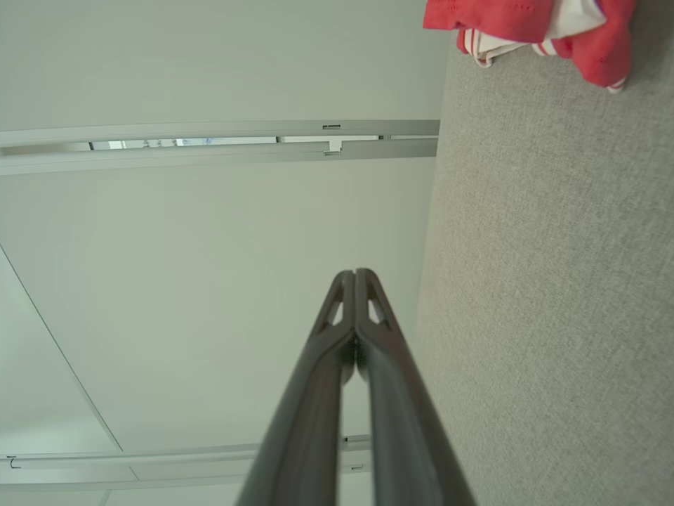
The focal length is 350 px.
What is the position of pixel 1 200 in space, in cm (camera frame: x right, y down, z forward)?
(-72.5, -11.3, 73.3)

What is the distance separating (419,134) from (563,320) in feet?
1.917

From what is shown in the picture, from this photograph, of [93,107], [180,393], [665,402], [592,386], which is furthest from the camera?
[180,393]

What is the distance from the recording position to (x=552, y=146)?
0.627 ft

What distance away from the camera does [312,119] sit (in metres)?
0.678

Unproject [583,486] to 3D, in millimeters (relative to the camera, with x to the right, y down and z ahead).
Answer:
(135, 128, 184)

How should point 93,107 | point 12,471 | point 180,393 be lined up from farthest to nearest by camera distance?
point 12,471
point 180,393
point 93,107

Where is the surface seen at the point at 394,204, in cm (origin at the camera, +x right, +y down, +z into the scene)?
(12.8, -11.0, 77.5)

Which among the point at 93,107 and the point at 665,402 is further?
the point at 93,107

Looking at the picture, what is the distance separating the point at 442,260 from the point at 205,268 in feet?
2.088

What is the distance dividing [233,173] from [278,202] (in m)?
0.109

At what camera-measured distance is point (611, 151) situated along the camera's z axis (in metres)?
0.153

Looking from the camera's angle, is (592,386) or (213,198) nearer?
(592,386)

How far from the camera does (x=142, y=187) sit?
0.734 m

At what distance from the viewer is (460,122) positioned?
1.048ft

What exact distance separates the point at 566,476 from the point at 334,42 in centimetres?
66.9

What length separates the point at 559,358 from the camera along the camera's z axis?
0.195 metres

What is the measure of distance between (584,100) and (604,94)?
0.012 meters

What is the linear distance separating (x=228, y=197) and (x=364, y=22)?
1.409 feet

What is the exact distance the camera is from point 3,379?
1.039 meters

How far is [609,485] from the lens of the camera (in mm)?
166

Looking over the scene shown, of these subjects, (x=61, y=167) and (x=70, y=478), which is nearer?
(x=61, y=167)

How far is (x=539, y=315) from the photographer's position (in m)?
0.210
